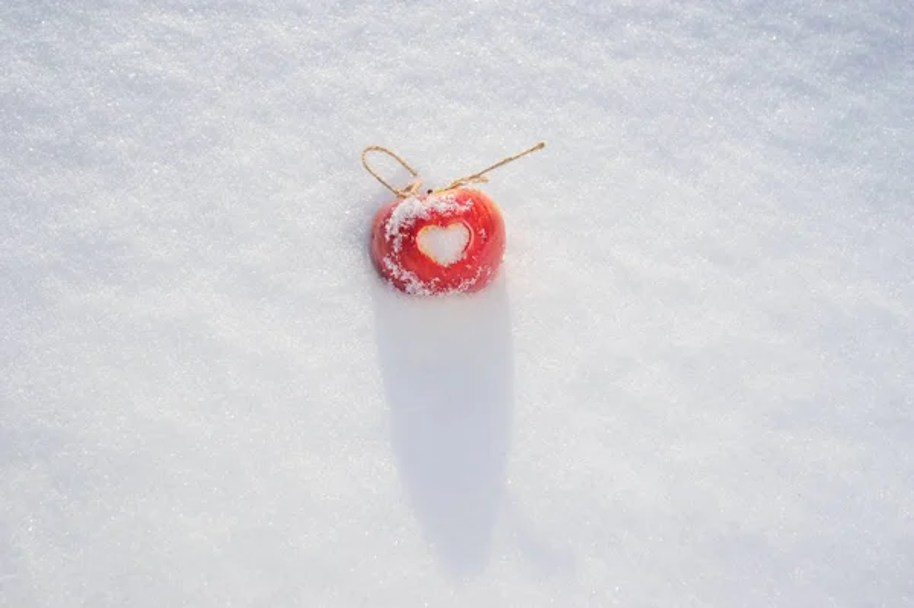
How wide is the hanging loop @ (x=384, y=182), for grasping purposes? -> 19 mm.
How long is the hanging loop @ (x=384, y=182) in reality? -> 38 mm.
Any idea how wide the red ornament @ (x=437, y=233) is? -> 73 mm.
